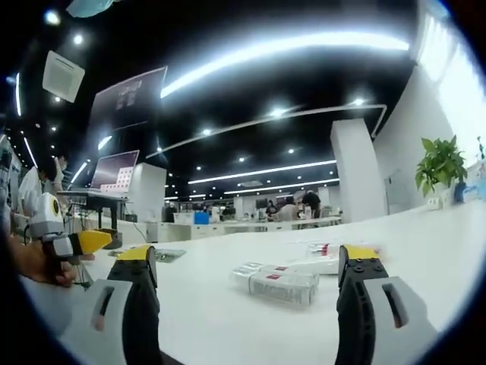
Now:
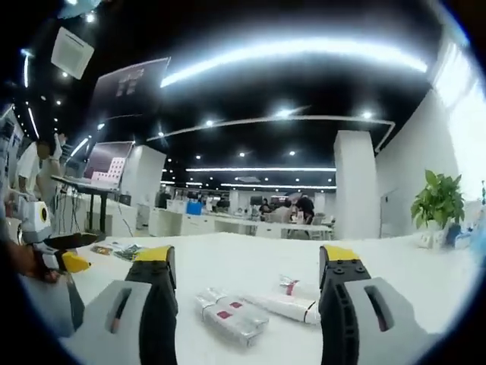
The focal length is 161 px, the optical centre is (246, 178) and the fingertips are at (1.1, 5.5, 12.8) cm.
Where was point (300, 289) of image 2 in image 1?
[334, 247]
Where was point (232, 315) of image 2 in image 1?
[281, 276]
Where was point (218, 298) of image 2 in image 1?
[259, 268]
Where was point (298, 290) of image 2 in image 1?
[332, 248]
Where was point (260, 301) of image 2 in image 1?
[300, 266]
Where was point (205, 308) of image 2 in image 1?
[251, 277]
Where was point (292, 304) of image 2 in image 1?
[334, 260]
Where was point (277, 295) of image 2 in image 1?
[313, 258]
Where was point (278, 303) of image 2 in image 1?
[318, 262]
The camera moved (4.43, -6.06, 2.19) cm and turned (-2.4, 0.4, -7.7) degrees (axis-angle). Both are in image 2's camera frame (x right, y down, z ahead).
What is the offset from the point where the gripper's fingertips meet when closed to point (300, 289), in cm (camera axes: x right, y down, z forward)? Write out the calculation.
In image 1: (334, 247)
Lens distortion: too large to triangulate
Depth ≈ 23.8 cm
Right of the camera ≈ 10.2 cm
Down from the camera ≈ 20.9 cm
From the fingertips = (right, down, depth) - fingertips = (10.2, 20.9, 23.8) - (1.1, 5.5, 12.8) = (9.1, 15.4, 11.0) cm
Would closing now pinch that exact spot? no
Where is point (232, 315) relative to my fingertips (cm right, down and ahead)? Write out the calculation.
In image 1: (281, 276)
Lens distortion: too large to triangulate
Depth ≈ 15.7 cm
Right of the camera ≈ -1.8 cm
Down from the camera ≈ 18.4 cm
From the fingertips = (right, down, depth) - fingertips = (-1.8, 18.4, 15.7) - (1.1, 5.5, 12.8) = (-2.9, 12.9, 2.9) cm
Would closing now pinch that exact spot? no
